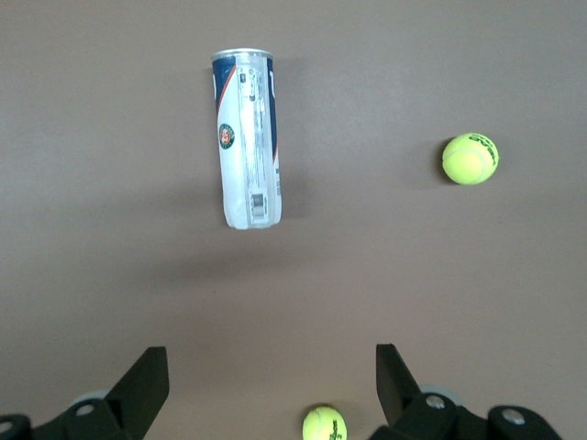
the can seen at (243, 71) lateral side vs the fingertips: left
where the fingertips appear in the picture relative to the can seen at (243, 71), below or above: below
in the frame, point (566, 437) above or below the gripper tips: below
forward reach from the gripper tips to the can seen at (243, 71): 0.266 m
